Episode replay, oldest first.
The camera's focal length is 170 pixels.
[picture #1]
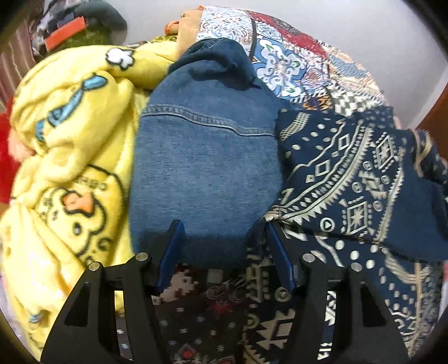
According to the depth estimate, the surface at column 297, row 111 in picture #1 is 20 cm from the camera.
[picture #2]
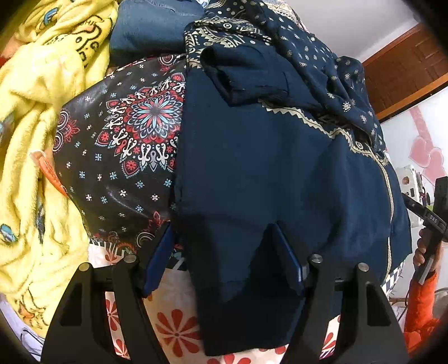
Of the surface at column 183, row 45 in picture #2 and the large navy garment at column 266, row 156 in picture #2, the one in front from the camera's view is the large navy garment at column 266, row 156 in picture #2.
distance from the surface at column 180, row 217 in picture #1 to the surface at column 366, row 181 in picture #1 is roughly 17 cm
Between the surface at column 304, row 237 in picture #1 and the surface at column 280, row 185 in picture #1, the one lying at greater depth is the surface at column 280, row 185 in picture #1.
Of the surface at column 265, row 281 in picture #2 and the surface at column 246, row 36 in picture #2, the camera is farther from the surface at column 246, row 36 in picture #2.
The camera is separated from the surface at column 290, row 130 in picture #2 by 13 cm.
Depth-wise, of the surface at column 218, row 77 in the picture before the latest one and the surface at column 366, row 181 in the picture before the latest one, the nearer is the surface at column 366, row 181 in the picture before the latest one.
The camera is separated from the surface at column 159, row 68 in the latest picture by 16 cm.
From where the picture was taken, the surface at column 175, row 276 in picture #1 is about 13 cm away.
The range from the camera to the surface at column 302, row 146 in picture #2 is 13 cm.
